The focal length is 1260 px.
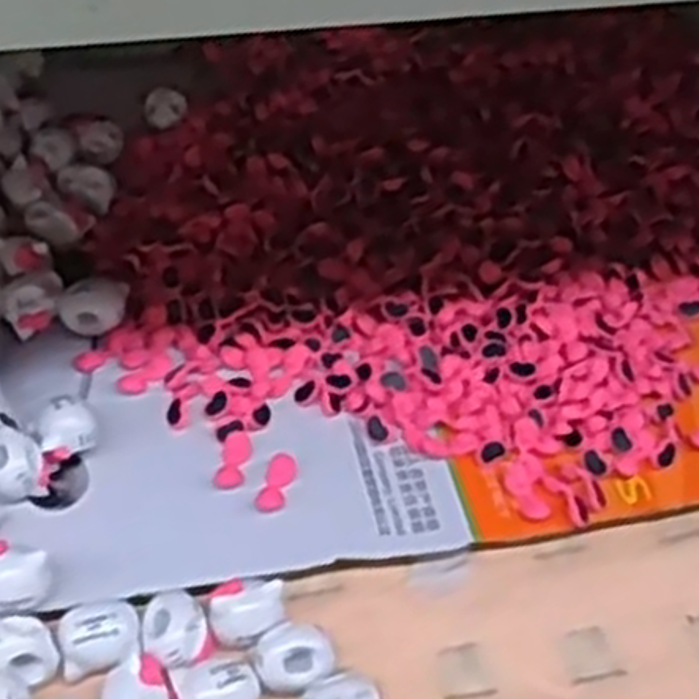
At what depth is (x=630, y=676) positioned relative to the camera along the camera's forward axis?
431 mm

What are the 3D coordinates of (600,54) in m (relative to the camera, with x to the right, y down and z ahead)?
(0.121, -0.142, 0.591)

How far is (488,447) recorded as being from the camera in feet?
1.53

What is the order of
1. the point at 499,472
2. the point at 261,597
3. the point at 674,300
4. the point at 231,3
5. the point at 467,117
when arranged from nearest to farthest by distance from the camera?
the point at 231,3 → the point at 261,597 → the point at 499,472 → the point at 674,300 → the point at 467,117

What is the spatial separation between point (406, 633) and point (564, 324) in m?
0.14

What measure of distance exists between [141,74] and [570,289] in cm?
23.5

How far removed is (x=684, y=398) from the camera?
488 mm

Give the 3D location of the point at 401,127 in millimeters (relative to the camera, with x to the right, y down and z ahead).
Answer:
(24, -104, 577)

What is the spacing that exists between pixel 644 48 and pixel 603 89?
0.03 meters

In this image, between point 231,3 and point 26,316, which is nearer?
point 231,3

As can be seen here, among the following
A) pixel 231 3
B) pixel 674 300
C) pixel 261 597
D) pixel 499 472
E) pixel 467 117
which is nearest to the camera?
pixel 231 3

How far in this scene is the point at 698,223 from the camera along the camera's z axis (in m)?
0.54

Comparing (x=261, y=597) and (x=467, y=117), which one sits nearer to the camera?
(x=261, y=597)

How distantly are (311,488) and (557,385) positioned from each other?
10.3 centimetres

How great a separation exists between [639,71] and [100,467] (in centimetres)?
30.6

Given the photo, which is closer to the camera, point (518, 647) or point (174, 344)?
point (518, 647)

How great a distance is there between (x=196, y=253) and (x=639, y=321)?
18.2cm

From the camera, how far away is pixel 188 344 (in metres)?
0.49

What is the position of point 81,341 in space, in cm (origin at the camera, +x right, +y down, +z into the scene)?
(-10.4, -0.4, 49.0)

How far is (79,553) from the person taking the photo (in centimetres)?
42.9

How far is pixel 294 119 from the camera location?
578mm

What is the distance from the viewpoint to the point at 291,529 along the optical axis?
1.442 feet

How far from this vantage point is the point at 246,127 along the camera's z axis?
0.57 metres
